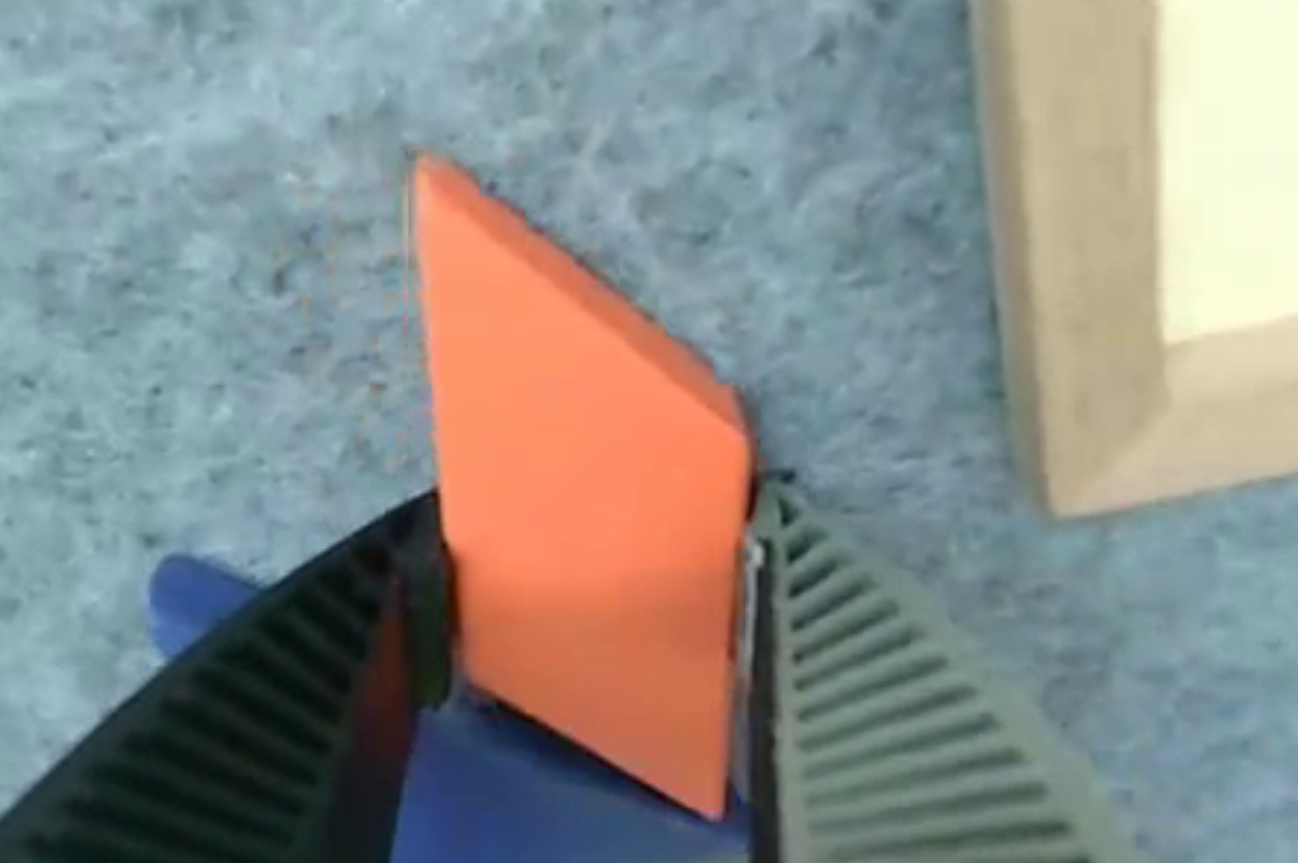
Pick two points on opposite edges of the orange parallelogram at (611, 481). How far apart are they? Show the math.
Real size ≈ 2.5 cm
Edges: (440, 498), (750, 468)
Size in pixels = √((750 − 440)² + (498 − 468)²) = 311 px
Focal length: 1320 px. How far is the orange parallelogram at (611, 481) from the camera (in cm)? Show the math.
Depth = focal length × real size ÷ size in pixels = 1320 × 2.5 ÷ 311 = 10.6 cm
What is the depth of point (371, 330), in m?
0.11
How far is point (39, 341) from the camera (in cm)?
10.7
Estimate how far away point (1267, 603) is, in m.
0.13
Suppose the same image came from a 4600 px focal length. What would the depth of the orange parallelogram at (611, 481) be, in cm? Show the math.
Depth = focal length × real size ÷ size in pixels = 4600 × 2.5 ÷ 311 = 37.0 cm
